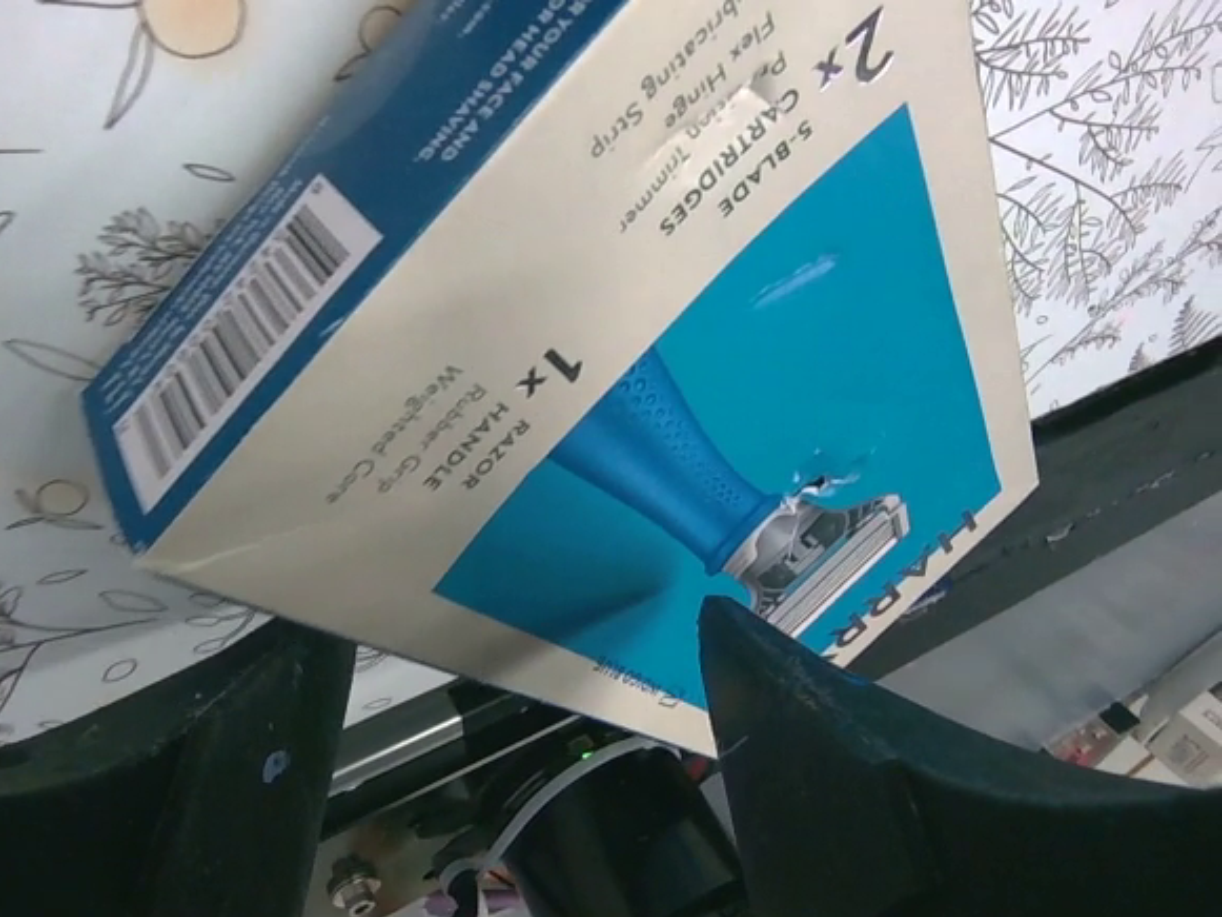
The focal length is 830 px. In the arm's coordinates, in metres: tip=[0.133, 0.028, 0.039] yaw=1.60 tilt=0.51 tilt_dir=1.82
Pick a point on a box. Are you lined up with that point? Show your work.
Box: pixel (606, 324)
Spot straight below the gripper: (524, 612)
Gap right in the picture ≈ 0.008 m
Gap up in the picture ≈ 0.062 m
Picture right, in the arm's axes = (cos(yaw), sin(yaw)) = (cos(1.60), sin(1.60)) = (-0.029, 1.000)
Picture up, in the arm's axes = (-sin(yaw), cos(yaw)) = (-1.000, -0.029)
Move = gap right · picture right + gap up · picture up = 0.008 · (-0.029, 1.000) + 0.062 · (-1.000, -0.029) = (-0.062, 0.006) m
Goal = tip + move = (0.133, 0.028) + (-0.062, 0.006) = (0.071, 0.034) m
Length of the move = √((-0.062)² + 0.006²) = 0.062 m
Lined up (within 0.02 m)? 0.062 ≥ 0.02, so no
